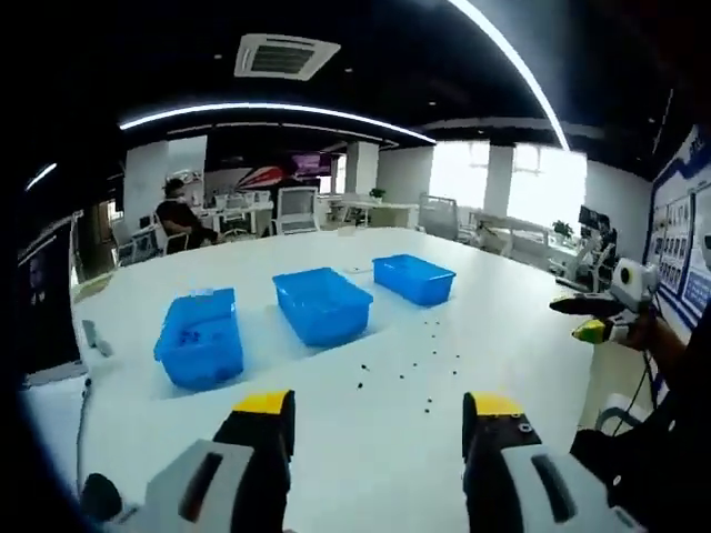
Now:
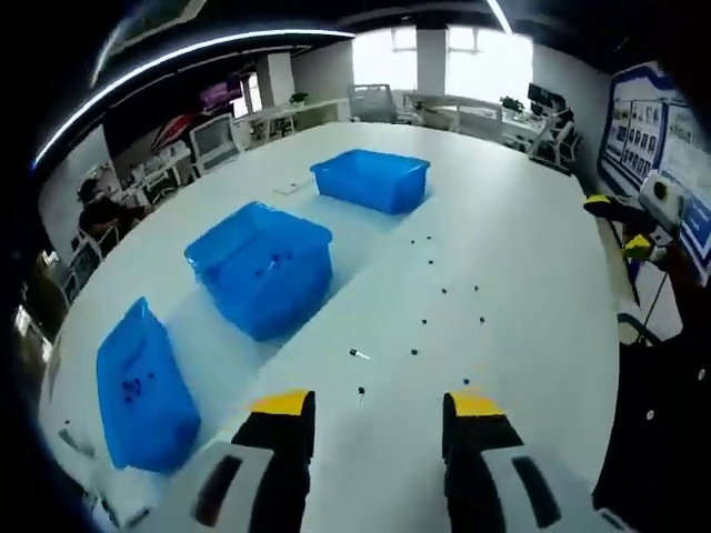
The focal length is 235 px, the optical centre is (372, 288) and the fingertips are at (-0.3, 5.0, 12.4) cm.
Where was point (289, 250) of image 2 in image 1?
[343, 302]
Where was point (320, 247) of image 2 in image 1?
[364, 304]
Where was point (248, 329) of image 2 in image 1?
[302, 335]
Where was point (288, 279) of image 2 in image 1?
[338, 316]
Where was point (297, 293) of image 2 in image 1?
[341, 327]
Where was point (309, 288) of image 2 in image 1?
[349, 327]
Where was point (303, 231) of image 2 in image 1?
[356, 294]
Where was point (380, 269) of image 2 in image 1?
[398, 332]
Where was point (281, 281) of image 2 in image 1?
[334, 316]
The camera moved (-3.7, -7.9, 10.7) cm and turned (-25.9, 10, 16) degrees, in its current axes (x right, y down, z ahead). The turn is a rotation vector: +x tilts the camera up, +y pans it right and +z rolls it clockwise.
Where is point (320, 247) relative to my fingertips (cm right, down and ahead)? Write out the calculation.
Same point in image 1: (364, 304)
Lens distortion: small
Corrected for the turn = (364, 304) rotated by (25.9, -10, -16) degrees = (309, 201)
Shift in y = 201 - 247 = -46 px
Pixels from centre = 201 - 288 = -87 px
Depth = (focal length * move down - pixels from centre * move ahead) / shift = (235 * (-7.9) - (-87) * 10.7) / (-46) = (-1856.5 - (-930.9)) / (-46) = -925.6 / (-46) = 20.1 cm
Right of the camera ~ -4.6 cm
Down from the camera ~ -3.7 cm
Offset = (right, down, depth) - fingertips = (-4.6, -3.7, 20.1) - (-0.3, 5.0, 12.4) = (-4.3, -8.7, 7.7) cm
Between the fingers? no
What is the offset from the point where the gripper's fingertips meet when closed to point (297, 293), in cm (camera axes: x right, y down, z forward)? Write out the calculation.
Same point in image 1: (341, 327)
Lens distortion: small
Corrected for the turn = (341, 327) rotated by (25.9, -10, -16) degrees = (294, 233)
Shift in y = 233 - 293 = -60 px
Pixels from centre = 233 - 288 = -55 px
Depth = (focal length * move down - pixels from centre * move ahead) / shift = (235 * (-7.9) - (-55) * 10.7) / (-60) = (-1856.5 - (-588.5)) / (-60) = -1268 / (-60) = 21.1 cm
Right of the camera ~ -7.1 cm
Down from the camera ~ 0.4 cm
Offset = (right, down, depth) - fingertips = (-7.1, 0.4, 21.1) - (-0.3, 5.0, 12.4) = (-6.8, -4.6, 8.7) cm
Between the fingers? no
